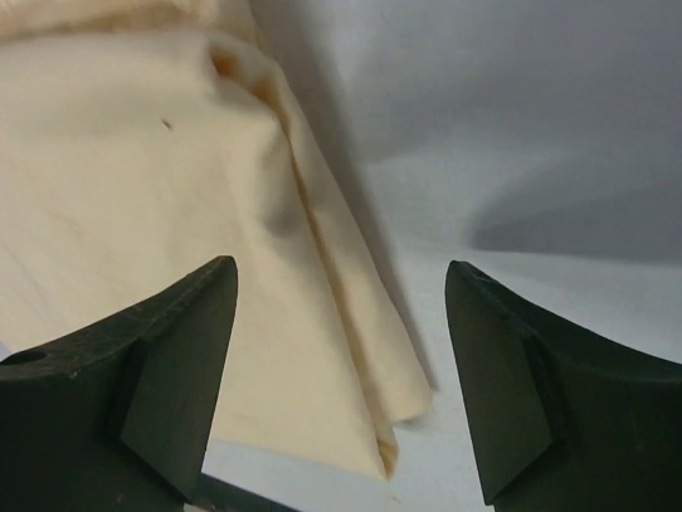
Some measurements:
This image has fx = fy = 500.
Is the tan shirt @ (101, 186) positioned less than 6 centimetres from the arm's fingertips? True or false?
false
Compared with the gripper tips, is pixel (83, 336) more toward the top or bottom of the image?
bottom
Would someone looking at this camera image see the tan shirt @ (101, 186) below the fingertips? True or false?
false
